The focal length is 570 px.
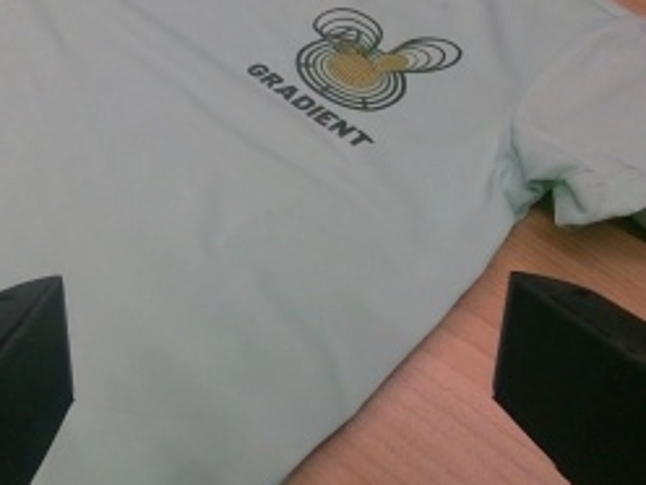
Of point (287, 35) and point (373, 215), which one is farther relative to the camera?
point (287, 35)

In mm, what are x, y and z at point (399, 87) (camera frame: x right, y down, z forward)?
(33, -70, 267)

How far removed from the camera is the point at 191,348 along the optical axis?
180 mm

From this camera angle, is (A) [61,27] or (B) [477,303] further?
(A) [61,27]

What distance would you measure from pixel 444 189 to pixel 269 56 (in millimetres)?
102

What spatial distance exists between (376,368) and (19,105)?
0.594 ft

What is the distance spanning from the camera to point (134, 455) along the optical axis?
0.158 metres

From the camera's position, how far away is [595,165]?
21.8 cm

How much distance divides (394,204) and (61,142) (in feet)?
0.446

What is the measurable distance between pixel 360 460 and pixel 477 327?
64 mm

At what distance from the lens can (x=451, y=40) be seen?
291 mm

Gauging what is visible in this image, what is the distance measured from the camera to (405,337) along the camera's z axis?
194mm

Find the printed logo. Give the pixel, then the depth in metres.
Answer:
[355, 76], 0.266 metres

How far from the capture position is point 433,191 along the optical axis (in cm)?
23.3

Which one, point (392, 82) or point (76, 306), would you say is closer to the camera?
point (76, 306)

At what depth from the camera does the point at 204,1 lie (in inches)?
11.16

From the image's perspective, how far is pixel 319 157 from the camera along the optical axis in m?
0.235

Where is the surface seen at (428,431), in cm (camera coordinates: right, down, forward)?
(3.2, 5.8, 18.0)
